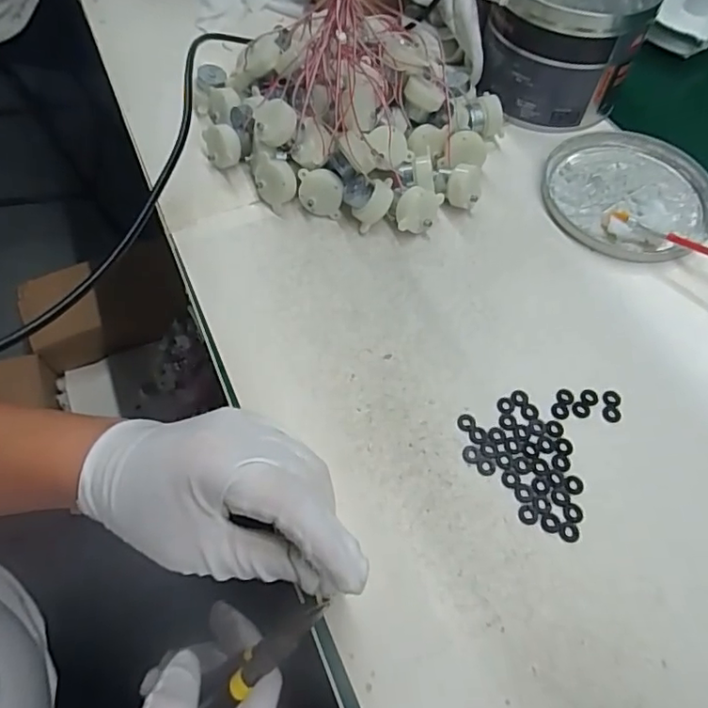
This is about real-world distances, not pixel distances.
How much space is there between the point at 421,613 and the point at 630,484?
0.452ft

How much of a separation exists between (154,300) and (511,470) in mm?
855

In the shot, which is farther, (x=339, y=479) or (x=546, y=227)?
(x=546, y=227)

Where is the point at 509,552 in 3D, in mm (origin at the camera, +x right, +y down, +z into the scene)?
(82, 104, 296)

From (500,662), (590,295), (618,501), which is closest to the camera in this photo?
(500,662)

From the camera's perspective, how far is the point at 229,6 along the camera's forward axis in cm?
52.9

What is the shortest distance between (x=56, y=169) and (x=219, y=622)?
1373mm

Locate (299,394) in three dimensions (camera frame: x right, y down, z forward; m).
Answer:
(-0.033, 0.024, 0.334)

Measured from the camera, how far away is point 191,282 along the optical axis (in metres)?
0.375

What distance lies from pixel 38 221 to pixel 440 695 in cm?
126.8

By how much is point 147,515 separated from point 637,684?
9.62 inches

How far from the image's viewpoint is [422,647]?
0.275 metres

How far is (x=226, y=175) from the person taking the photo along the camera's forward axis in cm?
42.8

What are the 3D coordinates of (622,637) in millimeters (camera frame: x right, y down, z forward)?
(133, 138, 277)

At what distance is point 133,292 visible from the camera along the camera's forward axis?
101.1cm

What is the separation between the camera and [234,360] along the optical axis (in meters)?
0.343

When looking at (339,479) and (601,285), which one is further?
(601,285)

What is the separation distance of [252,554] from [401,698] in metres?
0.095

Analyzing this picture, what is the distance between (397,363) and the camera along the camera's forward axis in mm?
351

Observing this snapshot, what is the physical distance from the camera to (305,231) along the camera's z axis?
1.308 feet

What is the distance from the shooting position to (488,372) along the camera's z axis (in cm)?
34.6

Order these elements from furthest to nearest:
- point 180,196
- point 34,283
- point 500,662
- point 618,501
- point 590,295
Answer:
point 34,283
point 180,196
point 590,295
point 618,501
point 500,662

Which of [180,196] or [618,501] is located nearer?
[618,501]
